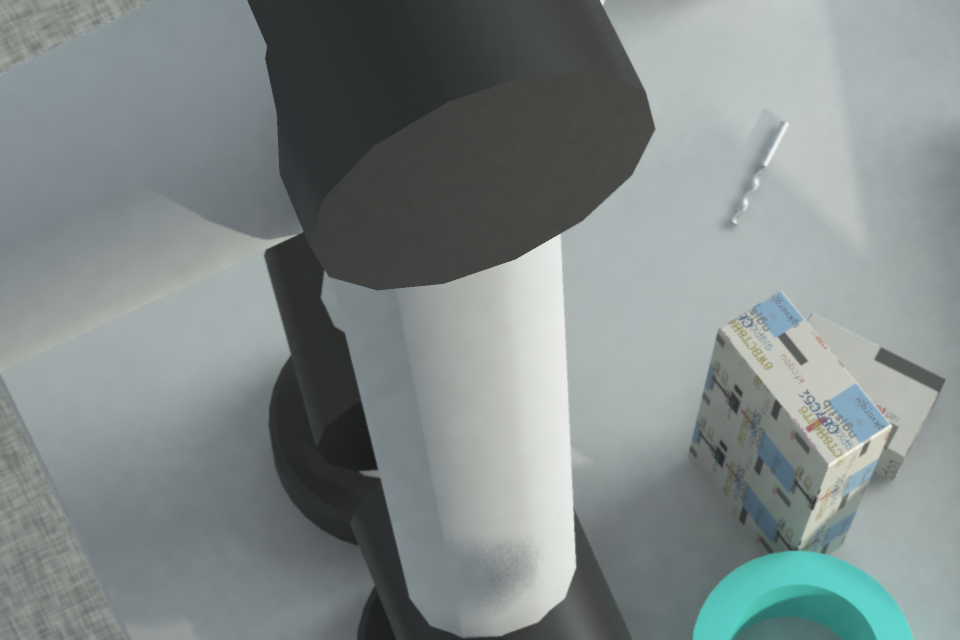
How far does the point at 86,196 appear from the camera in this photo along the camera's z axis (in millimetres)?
662

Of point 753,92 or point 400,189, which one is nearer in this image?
point 400,189

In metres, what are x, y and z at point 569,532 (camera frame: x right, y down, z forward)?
(0.039, 0.092, 1.035)

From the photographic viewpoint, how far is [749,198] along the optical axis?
1361mm

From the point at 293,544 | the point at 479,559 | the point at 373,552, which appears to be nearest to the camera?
the point at 479,559

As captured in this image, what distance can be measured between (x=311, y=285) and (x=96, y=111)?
18.94 inches

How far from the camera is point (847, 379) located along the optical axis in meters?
1.141

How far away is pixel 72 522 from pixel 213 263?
0.610m

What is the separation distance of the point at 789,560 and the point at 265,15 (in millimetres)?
636

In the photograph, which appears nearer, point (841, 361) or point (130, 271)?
point (130, 271)

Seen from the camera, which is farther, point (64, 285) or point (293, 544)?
point (293, 544)

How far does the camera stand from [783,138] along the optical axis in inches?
54.26

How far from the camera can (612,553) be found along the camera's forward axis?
1.266 m

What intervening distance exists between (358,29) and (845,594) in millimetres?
652

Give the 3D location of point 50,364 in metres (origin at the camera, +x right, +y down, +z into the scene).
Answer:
(-0.235, 0.024, 1.310)

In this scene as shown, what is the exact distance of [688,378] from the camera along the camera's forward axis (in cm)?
131.3

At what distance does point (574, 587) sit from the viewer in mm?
1088

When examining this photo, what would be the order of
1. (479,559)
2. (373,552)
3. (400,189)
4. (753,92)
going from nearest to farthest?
(400,189) → (479,559) → (373,552) → (753,92)

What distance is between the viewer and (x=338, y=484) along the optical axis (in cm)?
124.3

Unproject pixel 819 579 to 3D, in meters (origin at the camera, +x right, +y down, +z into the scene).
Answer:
(0.171, 0.131, 1.210)

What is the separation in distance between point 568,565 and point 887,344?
1.095 ft

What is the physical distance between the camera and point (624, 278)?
134.0 cm

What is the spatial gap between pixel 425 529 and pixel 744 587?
295 mm
